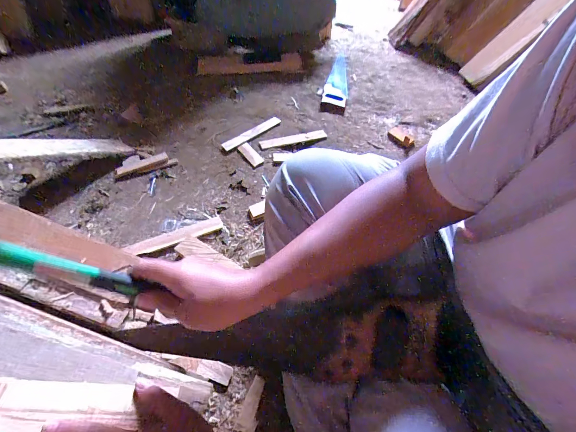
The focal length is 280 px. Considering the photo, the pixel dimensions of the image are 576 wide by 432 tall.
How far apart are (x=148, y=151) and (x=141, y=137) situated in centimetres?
7.2

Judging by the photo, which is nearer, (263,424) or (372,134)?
(263,424)

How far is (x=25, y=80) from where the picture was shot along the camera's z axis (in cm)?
92.7

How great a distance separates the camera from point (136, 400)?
0.33 m

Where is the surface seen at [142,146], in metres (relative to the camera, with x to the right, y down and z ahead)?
(-0.430, -0.204, 0.817)

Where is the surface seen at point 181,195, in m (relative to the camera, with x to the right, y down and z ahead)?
(-0.279, -0.054, 0.725)

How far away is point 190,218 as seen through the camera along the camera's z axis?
684mm

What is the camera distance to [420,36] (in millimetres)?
1233

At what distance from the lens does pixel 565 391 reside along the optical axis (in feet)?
0.74

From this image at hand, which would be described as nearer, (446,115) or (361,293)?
(361,293)

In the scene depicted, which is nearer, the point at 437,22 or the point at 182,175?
the point at 182,175

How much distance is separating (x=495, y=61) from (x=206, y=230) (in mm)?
1170

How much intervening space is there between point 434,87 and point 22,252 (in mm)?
1263

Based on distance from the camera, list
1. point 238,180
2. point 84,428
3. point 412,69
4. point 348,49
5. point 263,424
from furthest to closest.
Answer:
point 348,49 > point 412,69 > point 238,180 > point 263,424 > point 84,428

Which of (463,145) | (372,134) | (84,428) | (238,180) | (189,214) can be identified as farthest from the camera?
(372,134)

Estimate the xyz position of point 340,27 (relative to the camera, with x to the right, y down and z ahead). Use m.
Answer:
(0.262, -0.938, 1.377)

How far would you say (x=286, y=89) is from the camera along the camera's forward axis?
97.5 centimetres

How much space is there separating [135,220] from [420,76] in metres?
1.14

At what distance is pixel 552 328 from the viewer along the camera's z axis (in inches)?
9.10

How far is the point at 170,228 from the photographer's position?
664 mm

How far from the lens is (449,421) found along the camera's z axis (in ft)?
0.95

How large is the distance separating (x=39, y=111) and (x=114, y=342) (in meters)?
0.84

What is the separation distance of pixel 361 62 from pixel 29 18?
1291mm
